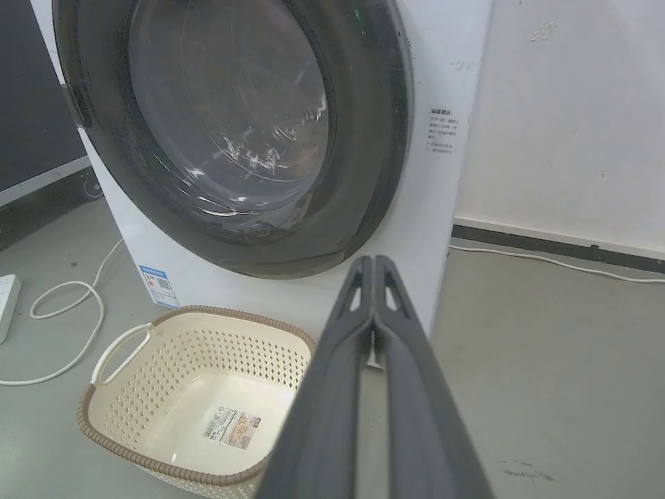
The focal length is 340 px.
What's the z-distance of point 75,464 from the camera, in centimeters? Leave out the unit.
56

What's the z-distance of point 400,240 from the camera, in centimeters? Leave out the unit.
45

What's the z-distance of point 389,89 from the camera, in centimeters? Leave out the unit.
31

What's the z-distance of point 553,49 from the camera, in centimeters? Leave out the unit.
68

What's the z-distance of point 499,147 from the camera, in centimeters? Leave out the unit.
83

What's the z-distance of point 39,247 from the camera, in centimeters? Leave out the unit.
109

